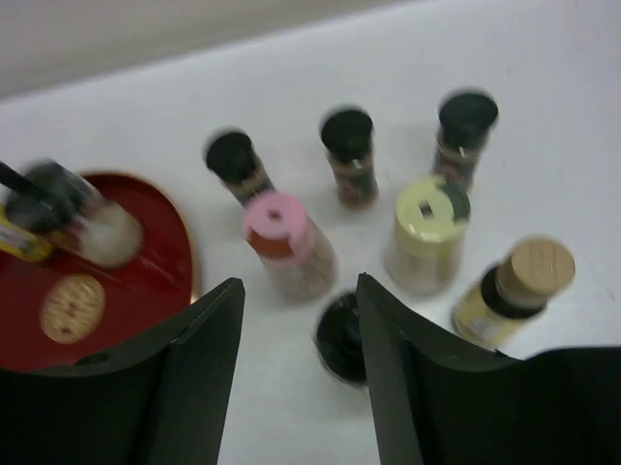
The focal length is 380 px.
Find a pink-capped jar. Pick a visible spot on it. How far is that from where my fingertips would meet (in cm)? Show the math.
Where the fingertips would meet: at (299, 285), depth ≈ 14.9 cm
Pink-capped jar: at (296, 254), depth ≈ 26.9 cm
Ahead = object depth - fingertip depth = 26.9 - 14.9 = 12.0 cm
Right of the fingertips ≈ -0.6 cm
Down from the fingertips ≈ -0.6 cm
Straight-line distance = sqrt(ahead^2 + right^2 + down^2) = sqrt(12.0^2 + (-0.6)^2 + (-0.6)^2) = 12.0 cm
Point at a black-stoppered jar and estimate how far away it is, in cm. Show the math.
Position in the image: (231, 159)
Opposite edges: (219, 176), (255, 154)
Apparent size = sqrt((255 - 219)^2 + (176 - 154)^2) = 42 px
True size ≈ 3.3 cm
Distance from the camera = focal length * true size / apparent size = 380 * 3.3 / 42 = 29.9 cm
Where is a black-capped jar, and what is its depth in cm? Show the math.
Position in the image: (347, 126)
Opposite edges: (328, 159), (372, 156)
Apparent size = sqrt((372 - 328)^2 + (159 - 156)^2) = 44 px
True size ≈ 3.5 cm
Distance from the camera = focal length * true size / apparent size = 380 * 3.5 / 44 = 30.2 cm
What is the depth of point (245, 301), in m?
0.359
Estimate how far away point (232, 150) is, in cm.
29.9
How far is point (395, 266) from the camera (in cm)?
31.7
